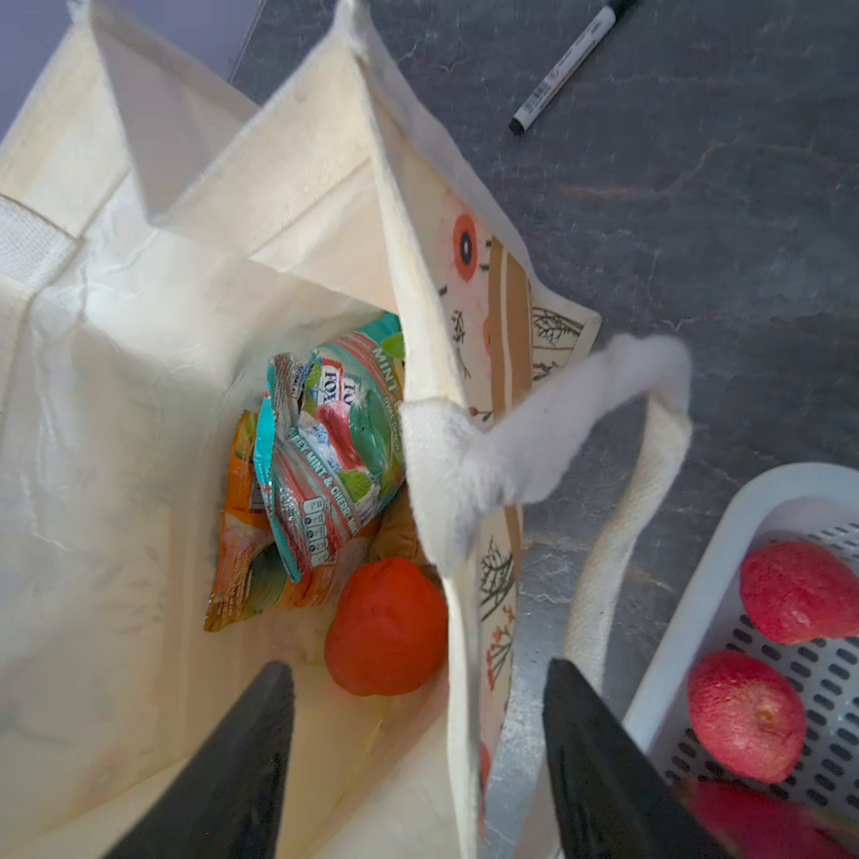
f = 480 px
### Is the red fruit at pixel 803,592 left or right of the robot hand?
right

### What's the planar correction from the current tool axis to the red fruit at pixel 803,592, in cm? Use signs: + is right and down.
(20.1, 10.1)

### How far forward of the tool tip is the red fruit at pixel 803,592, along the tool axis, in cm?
11.9

